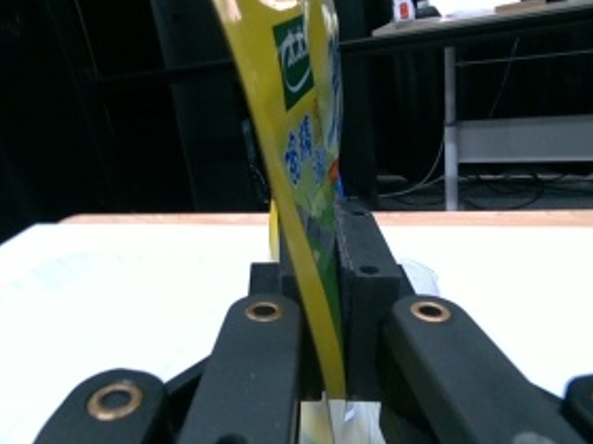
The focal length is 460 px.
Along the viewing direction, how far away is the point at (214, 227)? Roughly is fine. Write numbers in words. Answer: forty-eight centimetres
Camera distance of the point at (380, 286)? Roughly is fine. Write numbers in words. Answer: eight centimetres
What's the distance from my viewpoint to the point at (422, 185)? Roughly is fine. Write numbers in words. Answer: one hundred ninety-nine centimetres
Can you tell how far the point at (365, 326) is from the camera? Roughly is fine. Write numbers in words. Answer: eight centimetres
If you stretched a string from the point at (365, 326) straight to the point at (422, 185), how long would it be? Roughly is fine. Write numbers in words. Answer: one hundred ninety-eight centimetres
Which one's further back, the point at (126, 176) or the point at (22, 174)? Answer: the point at (126, 176)
